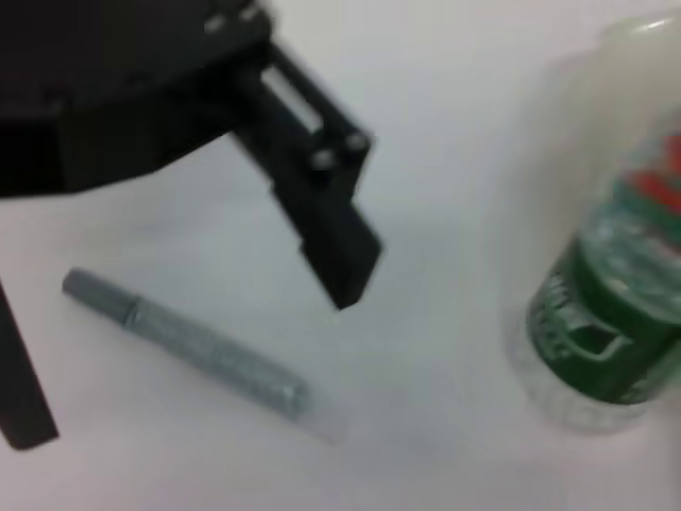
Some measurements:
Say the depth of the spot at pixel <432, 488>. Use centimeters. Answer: roughly 24.1 centimeters
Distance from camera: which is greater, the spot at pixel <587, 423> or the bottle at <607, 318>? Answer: the spot at pixel <587, 423>
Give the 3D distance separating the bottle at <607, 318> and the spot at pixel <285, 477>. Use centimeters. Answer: roughly 12.6 centimeters
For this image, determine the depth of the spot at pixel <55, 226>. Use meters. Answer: roughly 0.294 meters
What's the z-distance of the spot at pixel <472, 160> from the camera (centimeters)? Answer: roughly 34.6 centimeters
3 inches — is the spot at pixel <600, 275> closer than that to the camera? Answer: nope
